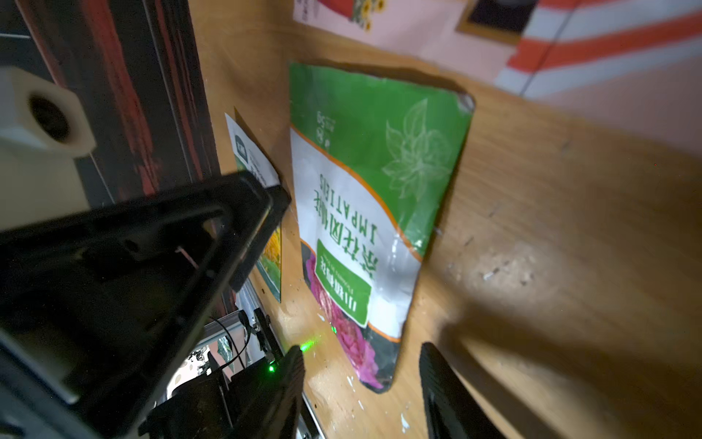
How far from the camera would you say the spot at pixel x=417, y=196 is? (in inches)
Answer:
Roughly 3.3 in
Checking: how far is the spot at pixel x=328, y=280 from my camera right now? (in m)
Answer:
Roughly 0.147 m
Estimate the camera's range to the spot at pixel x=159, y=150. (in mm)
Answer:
Roughly 409 mm
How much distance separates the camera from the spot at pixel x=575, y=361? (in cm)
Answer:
Roughly 6.2 cm
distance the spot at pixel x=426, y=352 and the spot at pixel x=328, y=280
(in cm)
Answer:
Roughly 7.4 cm
